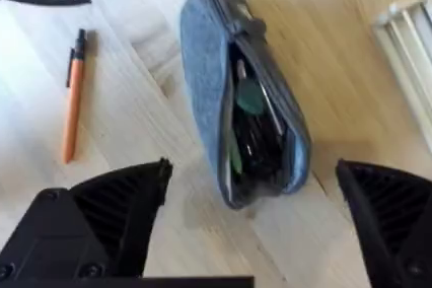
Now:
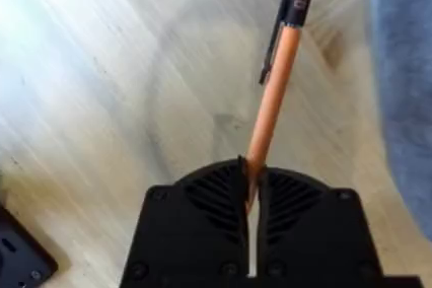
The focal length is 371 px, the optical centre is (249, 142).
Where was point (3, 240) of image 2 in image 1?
out of view
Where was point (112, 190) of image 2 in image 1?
[6, 185]
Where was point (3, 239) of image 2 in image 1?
out of view
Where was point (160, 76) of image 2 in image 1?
[51, 100]
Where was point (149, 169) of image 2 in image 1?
[37, 168]
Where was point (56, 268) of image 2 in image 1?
out of view
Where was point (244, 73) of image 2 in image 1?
[109, 99]
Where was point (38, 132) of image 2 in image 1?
out of view
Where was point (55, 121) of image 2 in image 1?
out of view
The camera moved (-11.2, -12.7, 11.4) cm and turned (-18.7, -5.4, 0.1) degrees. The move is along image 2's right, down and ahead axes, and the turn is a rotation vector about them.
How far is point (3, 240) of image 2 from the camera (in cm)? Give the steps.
Same point in image 1: out of view, so can't triangulate
Estimated depth ≈ 31.7 cm
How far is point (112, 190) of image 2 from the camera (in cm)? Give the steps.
Same point in image 1: (6, 185)
Lens distortion: small
Corrected for the turn = (6, 185) rotated by (18.7, 5.4, -0.1) degrees = (50, 64)
Parallax in y = 64 − 190 = -126 px
Pixels from centre = 64 − 142 = -78 px
Depth = (focal length × move down − pixels from centre × move ahead) / parallax = (371 × (-12.7) − (-78) × 11.4) / (-126) = (-4711.7 − (-889.2)) / (-126) = -3822.5 / (-126) = 30.3 cm
